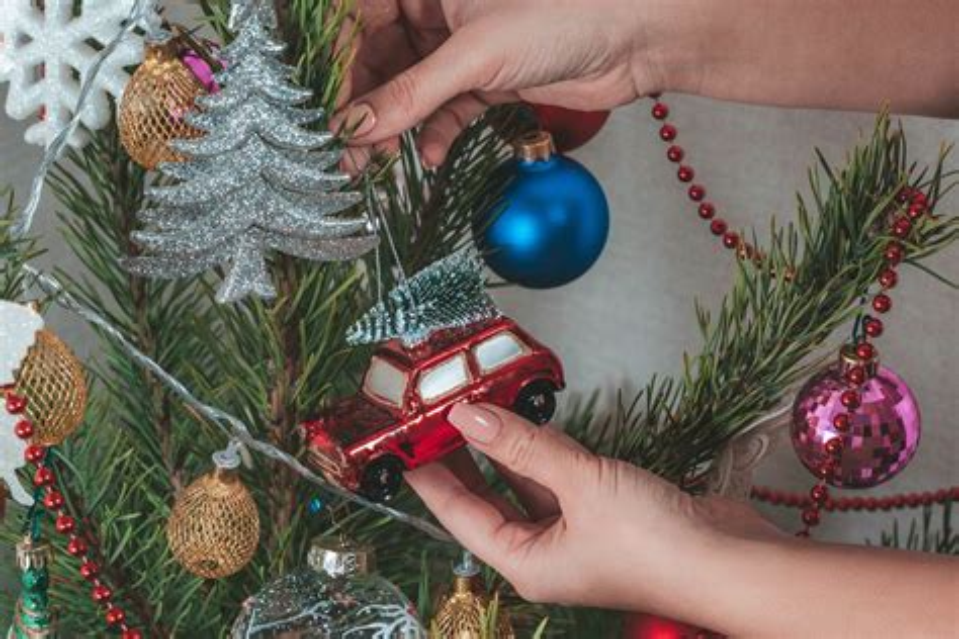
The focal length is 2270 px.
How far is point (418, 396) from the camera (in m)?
1.03
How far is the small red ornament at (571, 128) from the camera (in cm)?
125.6
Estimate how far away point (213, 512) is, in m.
1.02
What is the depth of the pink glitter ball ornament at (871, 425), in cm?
114.8
